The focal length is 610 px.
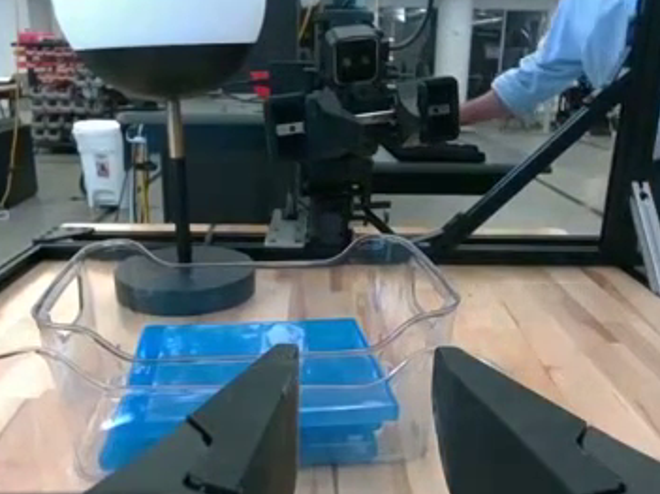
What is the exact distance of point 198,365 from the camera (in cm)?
38.2

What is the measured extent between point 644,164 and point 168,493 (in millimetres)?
747

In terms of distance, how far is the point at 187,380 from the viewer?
1.210 feet

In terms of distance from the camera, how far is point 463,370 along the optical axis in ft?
0.307

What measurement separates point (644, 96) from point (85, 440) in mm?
656

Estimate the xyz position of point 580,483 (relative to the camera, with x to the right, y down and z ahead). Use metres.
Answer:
(0.025, 0.024, 0.061)

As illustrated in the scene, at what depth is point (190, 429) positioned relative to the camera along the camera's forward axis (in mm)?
72

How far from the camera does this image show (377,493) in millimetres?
290

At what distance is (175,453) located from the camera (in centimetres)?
6.5

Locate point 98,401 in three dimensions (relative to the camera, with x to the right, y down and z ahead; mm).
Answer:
(-136, 91, 352)

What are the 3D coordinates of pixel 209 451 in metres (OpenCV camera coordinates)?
(-0.013, 0.022, 0.066)

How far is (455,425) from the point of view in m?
0.091

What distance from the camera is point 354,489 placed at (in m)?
0.290

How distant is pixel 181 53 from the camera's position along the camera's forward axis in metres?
0.522
